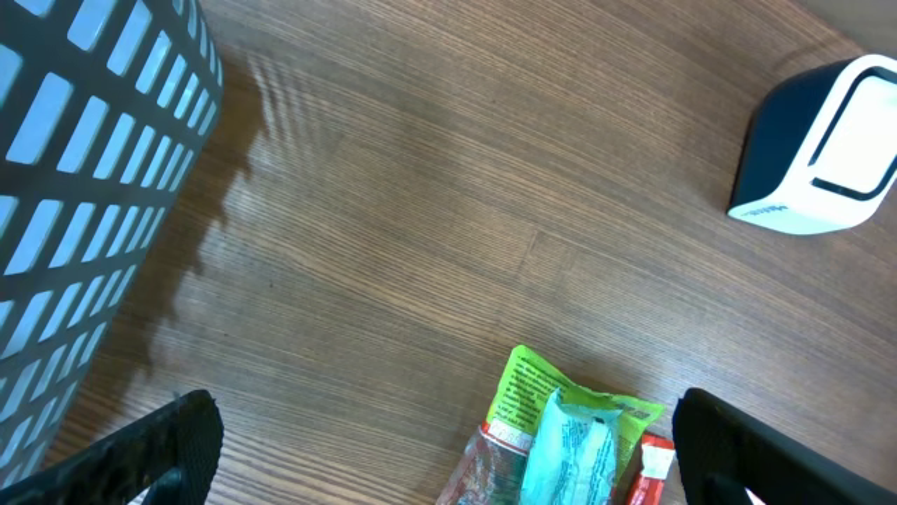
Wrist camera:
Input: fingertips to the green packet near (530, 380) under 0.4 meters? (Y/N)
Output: Y
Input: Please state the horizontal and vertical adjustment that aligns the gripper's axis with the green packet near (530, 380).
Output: right: 0.059 meters, then down: 0.159 meters
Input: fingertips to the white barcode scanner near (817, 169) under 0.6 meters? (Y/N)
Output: Y
